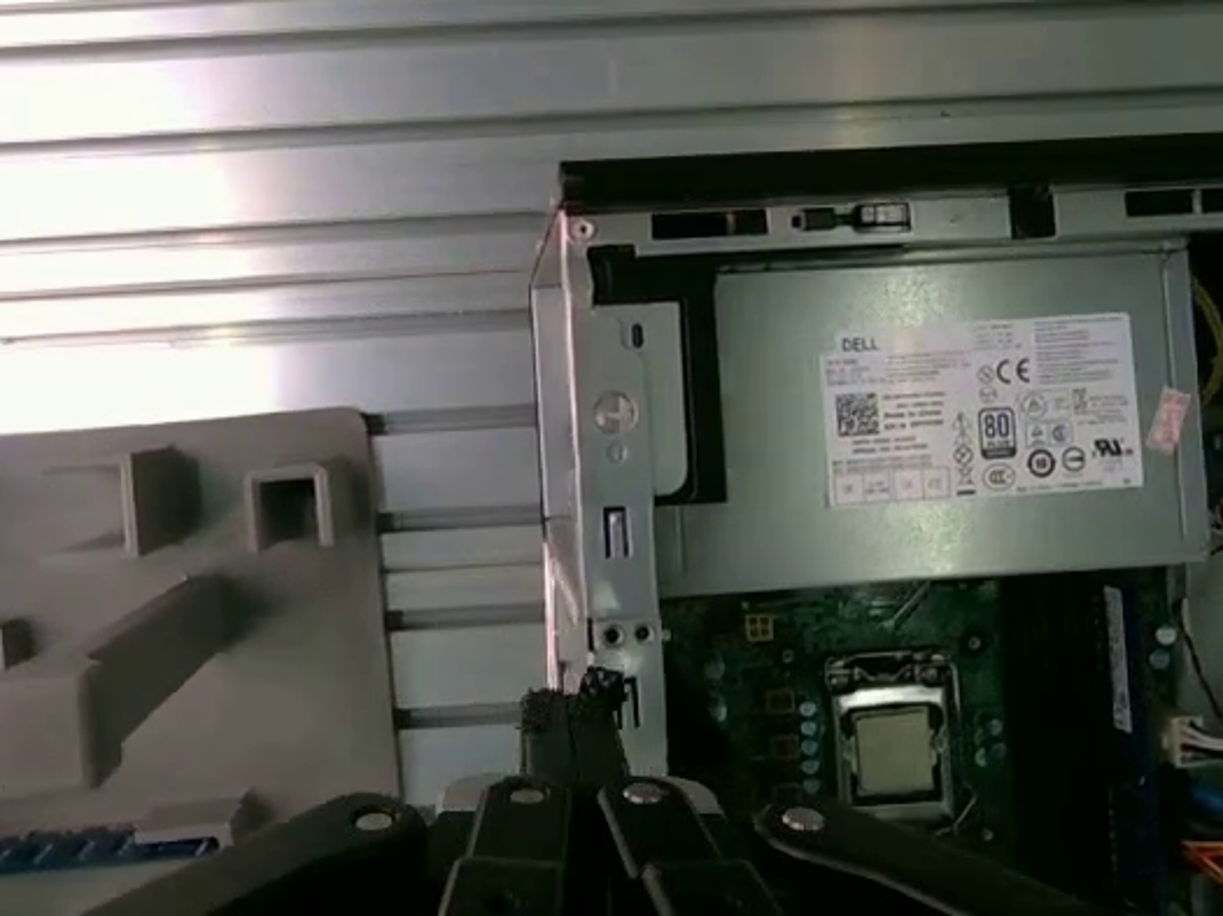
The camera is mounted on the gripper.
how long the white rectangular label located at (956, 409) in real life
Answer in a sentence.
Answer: End to end, the white rectangular label located at (956, 409) spans about 76 mm.
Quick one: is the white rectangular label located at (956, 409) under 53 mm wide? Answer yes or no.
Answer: yes
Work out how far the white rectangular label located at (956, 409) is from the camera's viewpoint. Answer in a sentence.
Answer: The estimated depth of the white rectangular label located at (956, 409) from the camera is 221 mm.
